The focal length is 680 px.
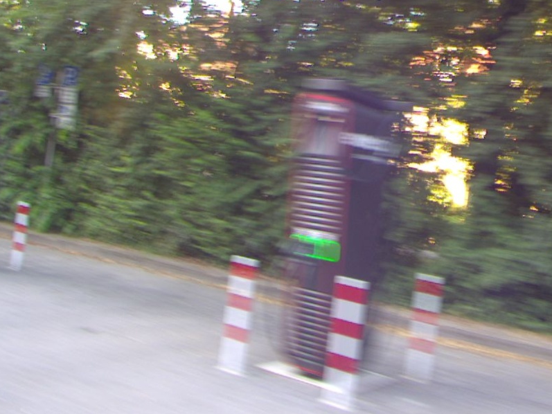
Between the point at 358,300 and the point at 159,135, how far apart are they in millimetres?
7987

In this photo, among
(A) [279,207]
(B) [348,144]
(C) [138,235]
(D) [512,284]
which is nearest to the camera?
(B) [348,144]

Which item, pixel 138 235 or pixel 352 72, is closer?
pixel 352 72

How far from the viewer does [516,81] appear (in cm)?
838

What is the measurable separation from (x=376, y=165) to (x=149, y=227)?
26.4 ft

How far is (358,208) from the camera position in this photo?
5.63m

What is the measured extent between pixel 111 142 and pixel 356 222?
8.81m

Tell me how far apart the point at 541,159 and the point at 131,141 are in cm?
750

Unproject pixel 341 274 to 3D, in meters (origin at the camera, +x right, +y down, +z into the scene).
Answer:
(0.51, 0.51, 5.31)

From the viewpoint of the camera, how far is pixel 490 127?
10.4m

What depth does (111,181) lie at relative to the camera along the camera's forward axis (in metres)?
13.3

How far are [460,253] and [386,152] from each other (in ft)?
11.5

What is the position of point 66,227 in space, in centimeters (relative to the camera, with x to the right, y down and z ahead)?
(-410, 40, 1446)

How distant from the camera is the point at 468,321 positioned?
852 centimetres

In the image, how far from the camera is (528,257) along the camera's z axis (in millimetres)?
8204

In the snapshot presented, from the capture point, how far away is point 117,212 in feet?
43.2

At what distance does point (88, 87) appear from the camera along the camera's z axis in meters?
13.9

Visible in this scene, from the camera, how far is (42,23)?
13.1m

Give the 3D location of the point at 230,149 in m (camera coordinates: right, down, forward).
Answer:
(-0.71, -0.90, 11.46)

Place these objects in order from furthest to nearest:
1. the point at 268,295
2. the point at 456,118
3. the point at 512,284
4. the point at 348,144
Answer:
1. the point at 268,295
2. the point at 456,118
3. the point at 512,284
4. the point at 348,144

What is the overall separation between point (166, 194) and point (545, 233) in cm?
689

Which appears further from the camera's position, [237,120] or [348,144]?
[237,120]

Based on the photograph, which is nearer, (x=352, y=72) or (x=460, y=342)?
(x=460, y=342)
